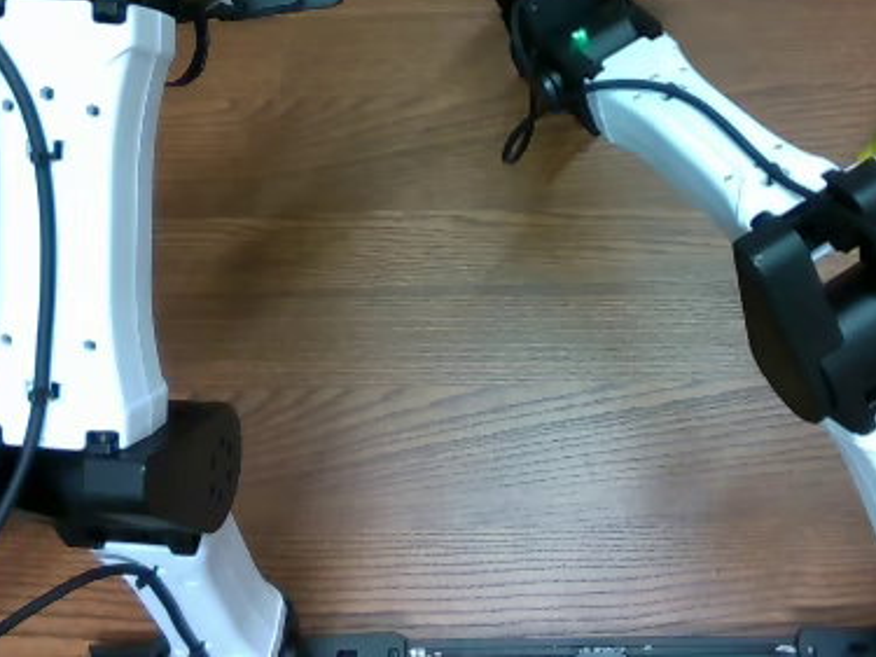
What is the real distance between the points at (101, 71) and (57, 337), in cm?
10.6
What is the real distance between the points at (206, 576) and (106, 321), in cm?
20.4
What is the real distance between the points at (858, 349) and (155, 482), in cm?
35.9
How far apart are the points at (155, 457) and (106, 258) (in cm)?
8.2
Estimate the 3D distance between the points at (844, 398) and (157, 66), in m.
0.383
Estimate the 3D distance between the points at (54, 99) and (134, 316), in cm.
9.4
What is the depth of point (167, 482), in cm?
44.0
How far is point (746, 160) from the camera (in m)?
0.589
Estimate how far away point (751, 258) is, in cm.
54.0
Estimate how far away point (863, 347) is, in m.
0.568
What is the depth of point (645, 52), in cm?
66.8
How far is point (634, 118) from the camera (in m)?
0.656
